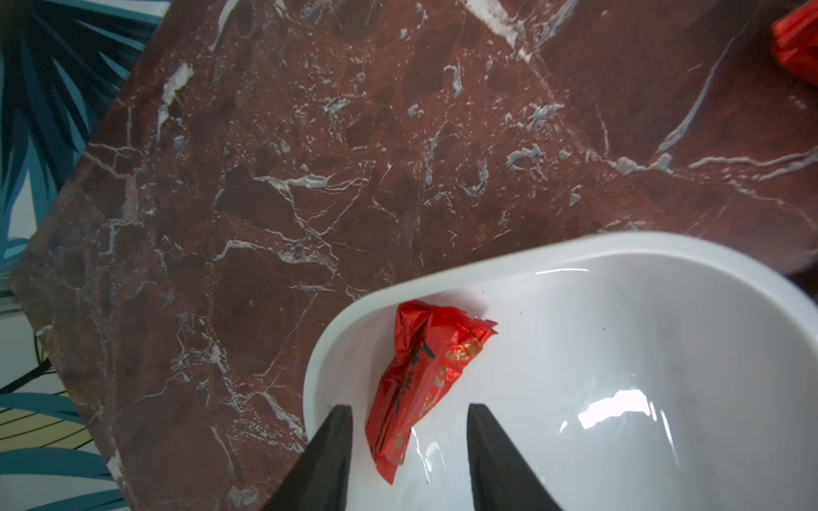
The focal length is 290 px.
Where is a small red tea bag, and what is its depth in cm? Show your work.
Pixel: (441, 337)
Opposite edges: (367, 436), (455, 308)
Size in pixels = √((455 - 367)² + (436 - 308)²) = 155 px
Actual size ≈ 7.1 cm
Depth = focal length × actual size / size in pixels = 290 × 7.1 / 155 = 13.3 cm
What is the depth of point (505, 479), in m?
0.06
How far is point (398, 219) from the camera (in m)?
0.17
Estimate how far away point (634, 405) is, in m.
0.14
